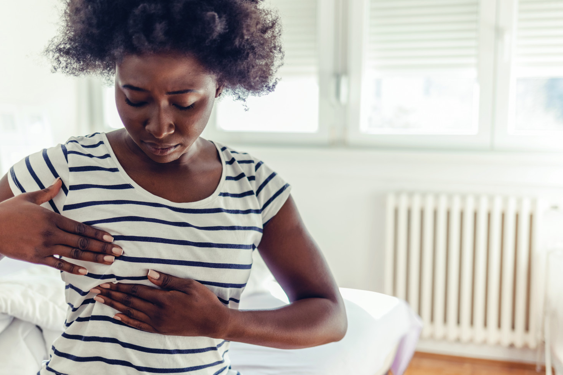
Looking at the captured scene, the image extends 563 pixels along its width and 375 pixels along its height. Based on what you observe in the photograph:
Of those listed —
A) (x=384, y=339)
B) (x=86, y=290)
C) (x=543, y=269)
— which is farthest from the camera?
(x=543, y=269)

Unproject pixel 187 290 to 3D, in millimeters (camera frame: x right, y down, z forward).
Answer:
(-130, 142, 859)

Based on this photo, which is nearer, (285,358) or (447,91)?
(285,358)

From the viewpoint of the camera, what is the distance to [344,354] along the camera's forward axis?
5.27ft

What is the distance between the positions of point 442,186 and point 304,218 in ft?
2.14

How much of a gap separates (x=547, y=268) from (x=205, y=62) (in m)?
1.97

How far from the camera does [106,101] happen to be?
3429mm

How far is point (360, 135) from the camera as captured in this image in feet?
9.78

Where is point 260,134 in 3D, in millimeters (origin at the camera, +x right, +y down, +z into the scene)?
(-107, -267, 3145)

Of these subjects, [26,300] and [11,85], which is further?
[11,85]

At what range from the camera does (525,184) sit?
2677 mm

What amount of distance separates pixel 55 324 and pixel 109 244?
70 centimetres

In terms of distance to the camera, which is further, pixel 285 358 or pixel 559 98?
pixel 559 98

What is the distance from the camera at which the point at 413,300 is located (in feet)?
9.24

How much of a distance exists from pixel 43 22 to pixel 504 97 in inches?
85.9

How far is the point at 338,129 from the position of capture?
3029mm

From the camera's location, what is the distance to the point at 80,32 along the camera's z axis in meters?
0.98

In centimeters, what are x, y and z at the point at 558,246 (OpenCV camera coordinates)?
(105, 23, 241)

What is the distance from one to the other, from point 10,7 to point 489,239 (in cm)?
237

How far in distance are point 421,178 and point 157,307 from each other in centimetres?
213

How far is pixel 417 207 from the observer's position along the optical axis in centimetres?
277

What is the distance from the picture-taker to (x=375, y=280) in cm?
296

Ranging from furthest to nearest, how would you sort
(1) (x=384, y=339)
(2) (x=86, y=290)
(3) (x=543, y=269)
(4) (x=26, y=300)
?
(3) (x=543, y=269)
(1) (x=384, y=339)
(4) (x=26, y=300)
(2) (x=86, y=290)
